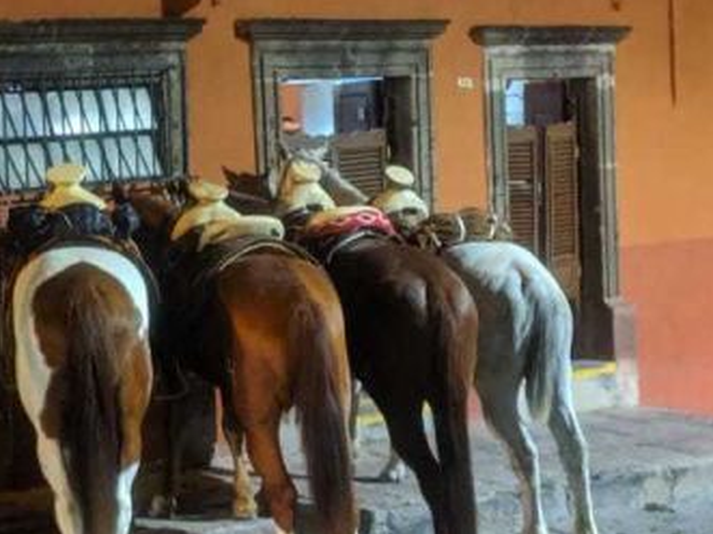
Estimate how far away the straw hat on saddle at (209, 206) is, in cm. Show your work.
Endpoints: (169, 237), (236, 211)
Real size: about 35.7 cm
Size in the image = sqrt((236 - 169)^2 + (237 - 211)^2) = 72 px
Focal length: about 1640 px
Depth = focal length * real size / size in the image = 1640 * 35.7 / 72 = 813.2 cm
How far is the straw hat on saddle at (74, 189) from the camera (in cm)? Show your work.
Endpoints: (38, 204), (107, 204)
Real size: about 32.4 cm
Size in the image = 107 - 38 = 69 px
Depth = focal length * real size / size in the image = 1640 * 32.4 / 69 = 770.1 cm
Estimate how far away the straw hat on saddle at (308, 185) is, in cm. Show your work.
Endpoints: (275, 203), (335, 203)
Real size: about 32.6 cm
Size in the image = 335 - 275 = 60 px
Depth = focal length * real size / size in the image = 1640 * 32.6 / 60 = 891.1 cm
